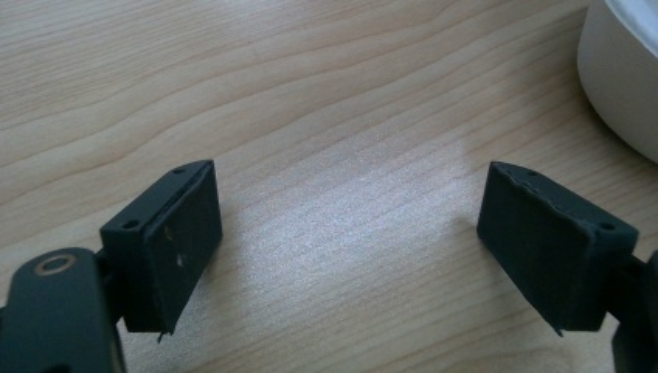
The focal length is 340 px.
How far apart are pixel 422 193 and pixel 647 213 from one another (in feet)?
0.241

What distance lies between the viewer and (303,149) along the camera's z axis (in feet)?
0.382

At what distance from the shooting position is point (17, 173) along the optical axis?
0.362 feet

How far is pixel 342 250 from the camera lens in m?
0.102

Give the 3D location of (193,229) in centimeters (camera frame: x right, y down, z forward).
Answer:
(-3.2, 1.0, 7.9)

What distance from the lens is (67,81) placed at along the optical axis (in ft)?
0.415

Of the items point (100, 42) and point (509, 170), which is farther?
point (100, 42)

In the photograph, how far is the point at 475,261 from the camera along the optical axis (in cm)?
10.2

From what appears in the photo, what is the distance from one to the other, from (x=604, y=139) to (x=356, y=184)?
9.3 cm

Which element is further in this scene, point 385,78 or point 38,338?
point 385,78

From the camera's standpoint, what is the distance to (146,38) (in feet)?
0.448

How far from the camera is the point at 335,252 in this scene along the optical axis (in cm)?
10.2

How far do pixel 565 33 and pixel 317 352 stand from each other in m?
0.161

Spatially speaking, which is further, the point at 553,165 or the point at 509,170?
the point at 553,165

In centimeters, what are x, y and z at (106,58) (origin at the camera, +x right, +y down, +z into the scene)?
(-8.8, -5.1, 13.2)

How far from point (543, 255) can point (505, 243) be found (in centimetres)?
1.3

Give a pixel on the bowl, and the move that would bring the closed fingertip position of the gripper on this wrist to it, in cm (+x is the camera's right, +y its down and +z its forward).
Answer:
(619, 86), offset (8.0, -2.5, -1.0)

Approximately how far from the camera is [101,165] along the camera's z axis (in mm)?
112
